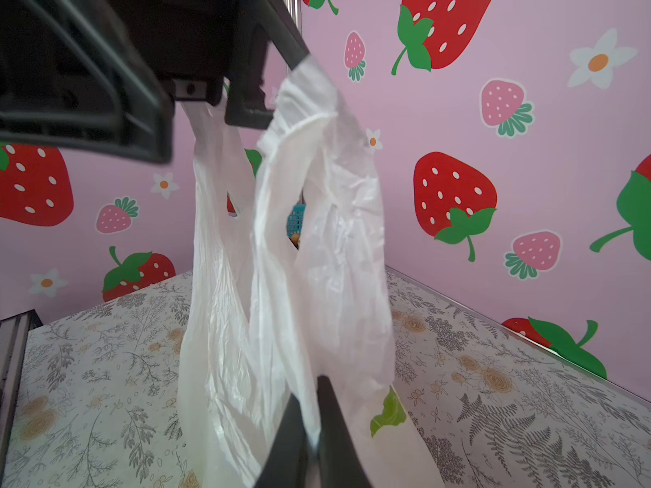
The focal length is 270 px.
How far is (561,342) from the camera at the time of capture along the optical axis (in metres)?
0.50

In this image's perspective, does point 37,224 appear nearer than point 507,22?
No

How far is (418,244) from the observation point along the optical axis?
0.67 m

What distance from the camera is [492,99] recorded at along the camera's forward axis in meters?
0.48

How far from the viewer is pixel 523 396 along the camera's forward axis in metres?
0.42

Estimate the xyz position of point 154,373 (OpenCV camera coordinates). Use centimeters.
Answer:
(-28.6, 20.3, 44.7)

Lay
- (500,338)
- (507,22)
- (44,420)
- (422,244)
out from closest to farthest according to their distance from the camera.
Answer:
1. (44,420)
2. (507,22)
3. (500,338)
4. (422,244)

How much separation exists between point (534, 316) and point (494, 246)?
13.3 cm

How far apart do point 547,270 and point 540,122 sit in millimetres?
230

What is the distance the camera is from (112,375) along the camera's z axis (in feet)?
1.45

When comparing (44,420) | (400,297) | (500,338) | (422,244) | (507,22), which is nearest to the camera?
(44,420)

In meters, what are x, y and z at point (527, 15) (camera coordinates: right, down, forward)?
(0.299, -0.319, 0.415)

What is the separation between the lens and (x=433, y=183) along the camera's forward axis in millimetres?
602

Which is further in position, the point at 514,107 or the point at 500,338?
the point at 500,338

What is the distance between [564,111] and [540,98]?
3.8 cm

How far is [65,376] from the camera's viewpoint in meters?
0.44

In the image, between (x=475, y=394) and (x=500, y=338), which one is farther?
(x=500, y=338)

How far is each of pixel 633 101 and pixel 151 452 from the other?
29.64 inches

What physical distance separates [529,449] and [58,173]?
0.90 meters

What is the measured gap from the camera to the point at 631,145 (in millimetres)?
380

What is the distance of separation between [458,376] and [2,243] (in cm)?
87.2

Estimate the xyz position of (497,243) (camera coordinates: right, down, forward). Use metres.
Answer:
(0.324, -0.002, 0.537)

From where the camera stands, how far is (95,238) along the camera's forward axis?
603 millimetres
